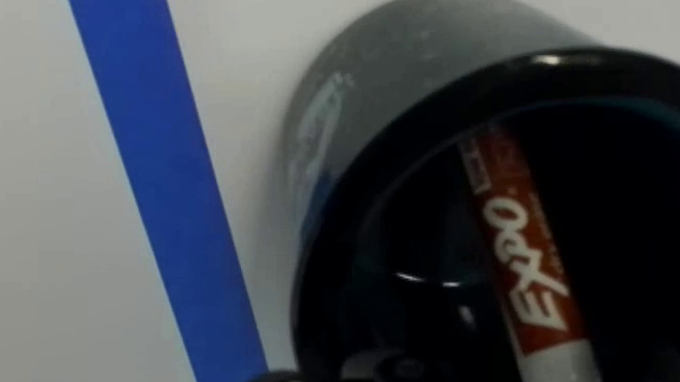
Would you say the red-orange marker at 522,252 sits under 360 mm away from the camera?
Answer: Yep
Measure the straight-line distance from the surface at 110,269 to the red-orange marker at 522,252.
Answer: ~128 mm
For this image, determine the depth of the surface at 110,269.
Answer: ~234 mm
